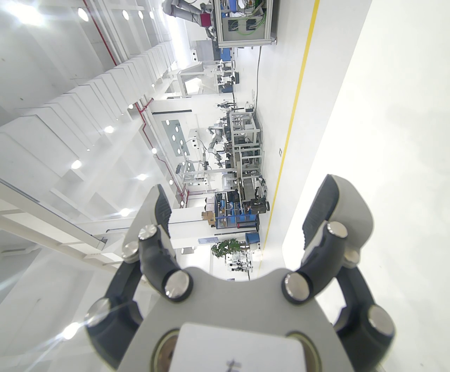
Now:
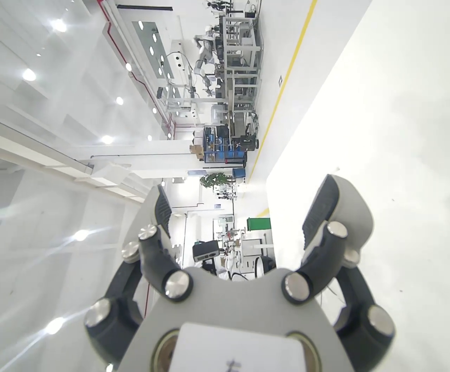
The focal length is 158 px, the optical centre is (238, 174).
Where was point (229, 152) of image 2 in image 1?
[240, 215]
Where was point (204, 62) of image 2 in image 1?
[216, 143]
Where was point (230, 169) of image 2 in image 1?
[243, 234]
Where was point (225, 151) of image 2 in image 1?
[237, 215]
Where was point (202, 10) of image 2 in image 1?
[213, 109]
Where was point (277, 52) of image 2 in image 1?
[274, 132]
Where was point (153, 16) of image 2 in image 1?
[177, 116]
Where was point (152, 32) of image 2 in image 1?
[175, 126]
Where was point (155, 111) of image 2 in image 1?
[171, 182]
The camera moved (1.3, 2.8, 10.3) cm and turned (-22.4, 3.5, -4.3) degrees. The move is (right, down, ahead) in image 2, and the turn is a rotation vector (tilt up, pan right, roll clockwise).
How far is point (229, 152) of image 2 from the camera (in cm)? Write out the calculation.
Same point in image 1: (240, 215)
Lens distortion: small
With the camera's turn undone = (240, 215) rotated by (22.4, -3.5, 4.3) degrees = (230, 152)
Shift in x = 230 - 229 = 1 px, too small to triangulate
Depth by eye ~ 546.9 cm
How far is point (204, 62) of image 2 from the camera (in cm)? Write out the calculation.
Same point in image 1: (216, 143)
Lens distortion: small
With the camera's turn undone = (216, 143) rotated by (22.4, -3.5, 4.3) degrees = (207, 66)
Shift in y = 66 - 62 = 4 px, too small to triangulate
Depth by eye ~ 342.8 cm
